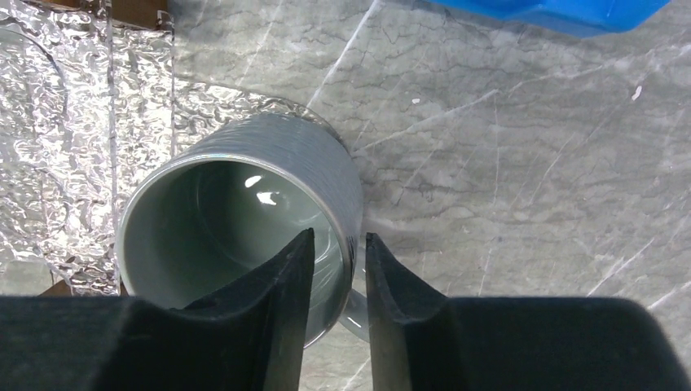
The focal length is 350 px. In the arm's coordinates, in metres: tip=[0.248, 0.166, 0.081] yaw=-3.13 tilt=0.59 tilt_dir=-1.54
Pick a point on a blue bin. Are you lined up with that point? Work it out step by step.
Blue bin: at (582, 18)
Where the gripper would land: (338, 238)
Offset right in the picture ≈ 0.099 m
Offset up in the picture ≈ 0.089 m
Picture right, in the arm's axes = (cos(yaw), sin(yaw)) = (cos(-3.13), sin(-3.13)) = (-1.000, -0.012)
Picture up, in the arm's axes = (-sin(yaw), cos(yaw)) = (0.012, -1.000)
Move = offset right × picture right + offset up × picture up = 0.099 × (-1.000, -0.012) + 0.089 × (0.012, -1.000) = (-0.098, -0.090) m
Target = tip + move = (0.248, 0.166) + (-0.098, -0.090) = (0.150, 0.076) m
Length of the move = √((-0.098)² + (-0.090)²) = 0.133 m
Lined up (within 0.02 m)? 0.133 ≥ 0.02, so no
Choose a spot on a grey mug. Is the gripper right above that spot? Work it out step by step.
Grey mug: at (260, 183)
Where the gripper would land: (338, 238)
Offset right in the picture ≈ -0.051 m
Offset up in the picture ≈ 0.007 m
Picture right, in the arm's axes = (cos(yaw), sin(yaw)) = (cos(-3.13), sin(-3.13)) = (-1.000, -0.012)
Picture up, in the arm's axes = (-sin(yaw), cos(yaw)) = (0.012, -1.000)
Move = offset right × picture right + offset up × picture up = -0.051 × (-1.000, -0.012) + 0.007 × (0.012, -1.000) = (0.051, -0.006) m
Target = tip + move = (0.248, 0.166) + (0.051, -0.006) = (0.299, 0.160) m
Length of the move = √(0.051² + (-0.006)²) = 0.051 m
Lined up (within 0.02 m)? 0.051 ≥ 0.02, so no
